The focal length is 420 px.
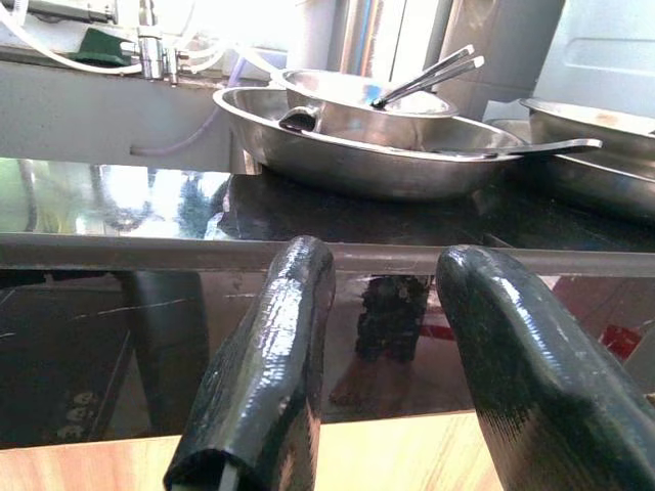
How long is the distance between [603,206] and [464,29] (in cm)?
37.5

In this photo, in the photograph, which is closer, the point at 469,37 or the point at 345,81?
the point at 345,81

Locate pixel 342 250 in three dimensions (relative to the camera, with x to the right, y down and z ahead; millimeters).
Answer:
(6, 4, 162)

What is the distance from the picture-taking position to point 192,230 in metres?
0.150

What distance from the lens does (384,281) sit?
0.566ft

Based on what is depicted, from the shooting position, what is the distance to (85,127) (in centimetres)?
54.3

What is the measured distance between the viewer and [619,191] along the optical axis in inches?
9.17

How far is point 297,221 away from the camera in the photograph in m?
0.175

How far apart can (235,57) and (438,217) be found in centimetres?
43.3

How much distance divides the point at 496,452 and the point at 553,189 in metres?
0.232

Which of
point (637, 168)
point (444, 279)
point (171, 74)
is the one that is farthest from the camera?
point (171, 74)

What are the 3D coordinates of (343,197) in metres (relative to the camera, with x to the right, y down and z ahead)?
(0.008, -0.020, 0.207)

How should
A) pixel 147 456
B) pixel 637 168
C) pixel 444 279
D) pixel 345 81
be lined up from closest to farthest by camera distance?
pixel 444 279
pixel 147 456
pixel 637 168
pixel 345 81

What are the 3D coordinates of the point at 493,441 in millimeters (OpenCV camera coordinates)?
(30, 36, 73)

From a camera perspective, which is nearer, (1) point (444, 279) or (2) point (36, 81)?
(1) point (444, 279)

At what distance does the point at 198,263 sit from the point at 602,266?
0.186 metres

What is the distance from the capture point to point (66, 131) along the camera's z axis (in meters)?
0.540

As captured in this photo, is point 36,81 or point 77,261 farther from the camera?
point 36,81

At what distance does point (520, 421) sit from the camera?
2.50 inches

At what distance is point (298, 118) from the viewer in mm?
218

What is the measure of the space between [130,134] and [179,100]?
82 mm

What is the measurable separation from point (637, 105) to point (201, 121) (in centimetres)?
51.3

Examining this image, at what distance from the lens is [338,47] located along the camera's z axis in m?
0.422
